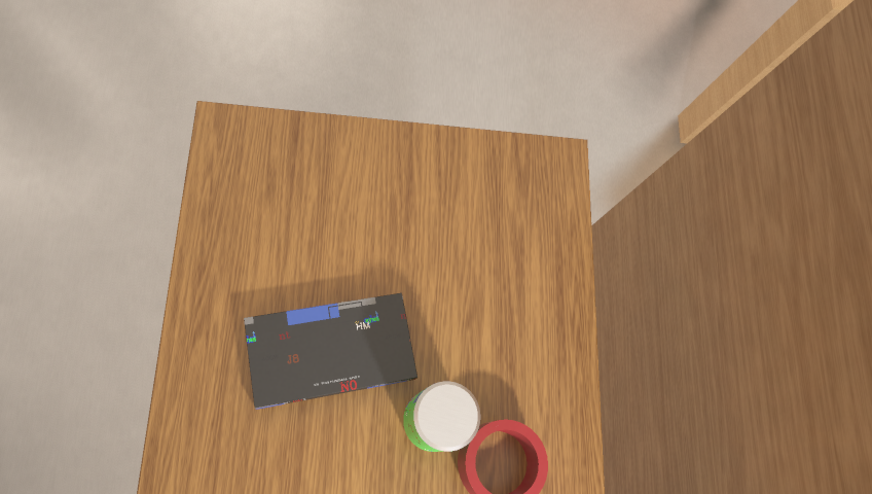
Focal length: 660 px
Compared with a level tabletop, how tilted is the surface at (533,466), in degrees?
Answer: 89 degrees
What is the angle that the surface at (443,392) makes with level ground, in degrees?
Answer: 0 degrees
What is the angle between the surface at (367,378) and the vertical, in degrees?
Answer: 90 degrees
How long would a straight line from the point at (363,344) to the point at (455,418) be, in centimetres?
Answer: 15.8 cm
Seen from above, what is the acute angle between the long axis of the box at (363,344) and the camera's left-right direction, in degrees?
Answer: 11 degrees
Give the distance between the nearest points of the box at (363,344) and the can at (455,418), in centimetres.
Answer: 1.7 cm
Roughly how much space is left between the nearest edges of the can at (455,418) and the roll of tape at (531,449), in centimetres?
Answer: 0.8 cm
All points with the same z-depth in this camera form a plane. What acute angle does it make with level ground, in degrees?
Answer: 20 degrees
